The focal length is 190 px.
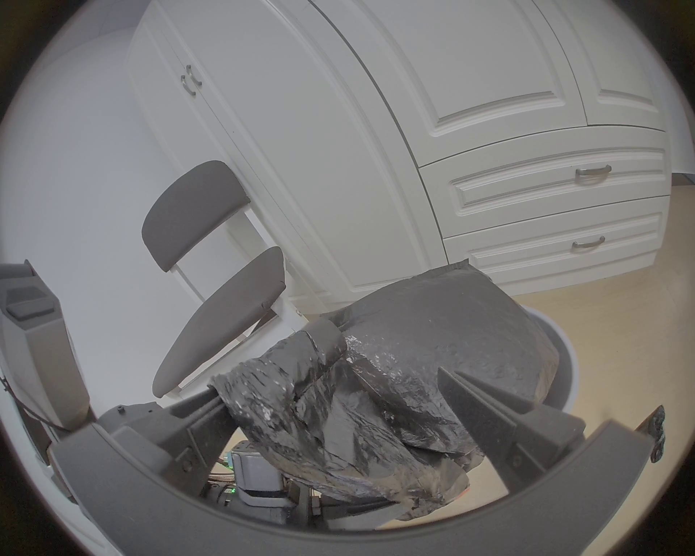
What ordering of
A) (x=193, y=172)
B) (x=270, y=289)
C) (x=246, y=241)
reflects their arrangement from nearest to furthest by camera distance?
(x=270, y=289)
(x=193, y=172)
(x=246, y=241)

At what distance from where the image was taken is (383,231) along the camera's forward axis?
480 millimetres

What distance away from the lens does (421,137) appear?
0.296 meters

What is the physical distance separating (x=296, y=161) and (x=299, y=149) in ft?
0.113

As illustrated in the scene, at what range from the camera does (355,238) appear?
0.526 m

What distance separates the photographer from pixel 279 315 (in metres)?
0.289

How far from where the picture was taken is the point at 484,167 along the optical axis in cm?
28.6

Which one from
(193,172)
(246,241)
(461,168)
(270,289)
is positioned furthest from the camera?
(246,241)

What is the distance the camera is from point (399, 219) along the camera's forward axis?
0.440m

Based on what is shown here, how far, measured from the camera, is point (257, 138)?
15.62 inches

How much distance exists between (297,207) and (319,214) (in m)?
0.070

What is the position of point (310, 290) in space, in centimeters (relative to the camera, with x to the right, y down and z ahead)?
(-13.7, 4.4, 69.7)

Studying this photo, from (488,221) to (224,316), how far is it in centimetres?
58.0

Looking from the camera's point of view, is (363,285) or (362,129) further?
(363,285)

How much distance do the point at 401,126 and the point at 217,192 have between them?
0.528m

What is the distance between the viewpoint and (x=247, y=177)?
0.494 meters

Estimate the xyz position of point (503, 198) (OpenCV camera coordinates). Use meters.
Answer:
(0.335, -0.171, 0.308)

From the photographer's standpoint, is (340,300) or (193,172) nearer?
(193,172)

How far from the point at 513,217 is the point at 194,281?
103.5 centimetres

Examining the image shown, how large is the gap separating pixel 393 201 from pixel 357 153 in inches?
5.39

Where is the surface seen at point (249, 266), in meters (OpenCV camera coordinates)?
(-0.289, -0.035, 0.517)

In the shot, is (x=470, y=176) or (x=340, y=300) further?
(x=340, y=300)

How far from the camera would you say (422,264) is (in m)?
0.507
